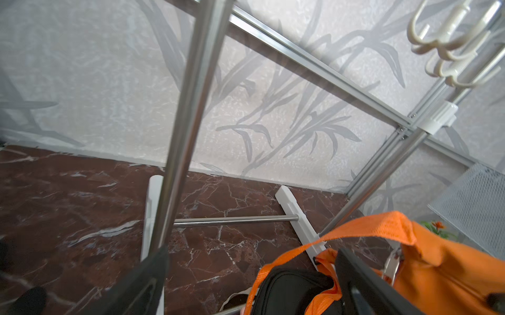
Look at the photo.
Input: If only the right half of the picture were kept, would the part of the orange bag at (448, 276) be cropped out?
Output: no
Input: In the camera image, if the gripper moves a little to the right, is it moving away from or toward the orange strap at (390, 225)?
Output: toward
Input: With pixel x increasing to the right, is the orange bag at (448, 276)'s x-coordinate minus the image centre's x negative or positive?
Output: positive
